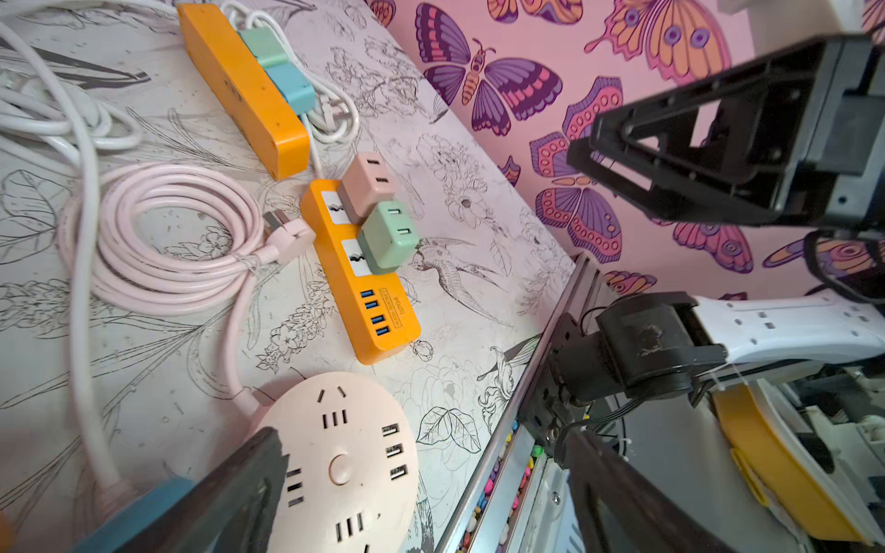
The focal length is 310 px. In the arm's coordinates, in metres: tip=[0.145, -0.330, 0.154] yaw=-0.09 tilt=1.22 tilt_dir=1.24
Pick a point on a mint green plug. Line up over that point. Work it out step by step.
Mint green plug: pixel (388, 237)
Spot straight below the gripper: (313, 487)
Error right in the image ≈ 0.010 m
Error up in the image ≈ 0.152 m
Image right, in the arm's axes = (cos(yaw), sin(yaw)) = (cos(-0.09), sin(-0.09)) = (0.996, -0.090)
Image up, in the arm's axes = (-sin(yaw), cos(yaw)) = (0.090, 0.996)
Move = error right * image right + error up * image up = 0.010 * (0.996, -0.090) + 0.152 * (0.090, 0.996) = (0.024, 0.150) m
New position = tip + move = (0.145, -0.330) + (0.024, 0.150) = (0.169, -0.180) m
Length of the move = sqrt(0.024^2 + 0.150^2) = 0.152 m
Already lined up (within 0.02 m)? 0.152 >= 0.02, so no
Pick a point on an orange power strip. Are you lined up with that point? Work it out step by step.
Orange power strip: pixel (376, 309)
Spot straight below the gripper: (313, 487)
Error right in the image ≈ 0.023 m
Error up in the image ≈ 0.114 m
Image right, in the arm's axes = (cos(yaw), sin(yaw)) = (cos(-0.09), sin(-0.09)) = (0.996, -0.090)
Image up, in the arm's axes = (-sin(yaw), cos(yaw)) = (0.090, 0.996)
Move = error right * image right + error up * image up = 0.023 * (0.996, -0.090) + 0.114 * (0.090, 0.996) = (0.033, 0.111) m
New position = tip + move = (0.145, -0.330) + (0.033, 0.111) = (0.178, -0.219) m
Length of the move = sqrt(0.033^2 + 0.111^2) = 0.116 m
Lined up (within 0.02 m)? 0.116 >= 0.02, so no
